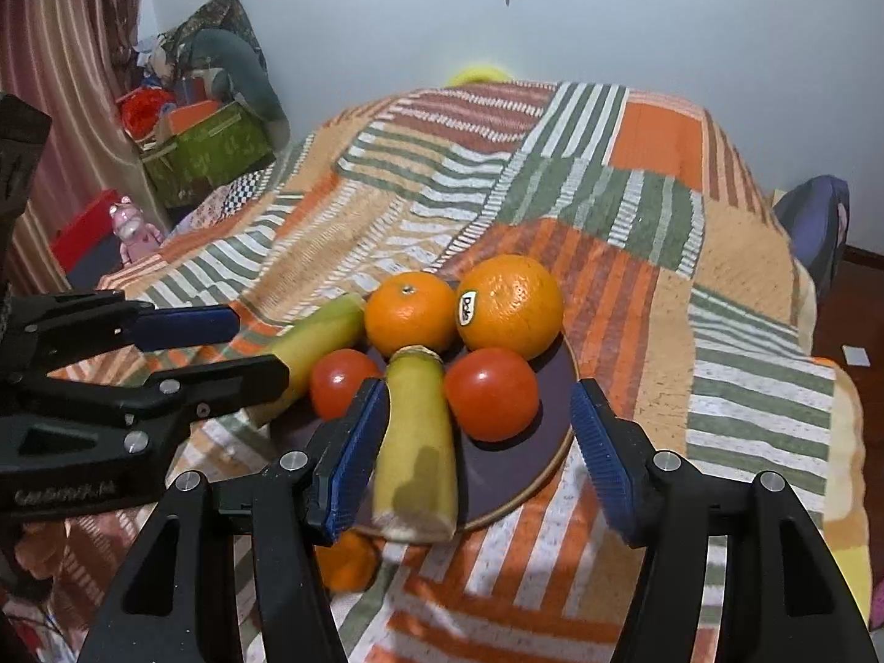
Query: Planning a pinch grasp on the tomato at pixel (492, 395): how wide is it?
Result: 4.6 centimeters
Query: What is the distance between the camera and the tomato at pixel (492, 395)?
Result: 17.9 centimeters
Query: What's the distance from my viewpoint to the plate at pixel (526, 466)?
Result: 17.7 centimeters
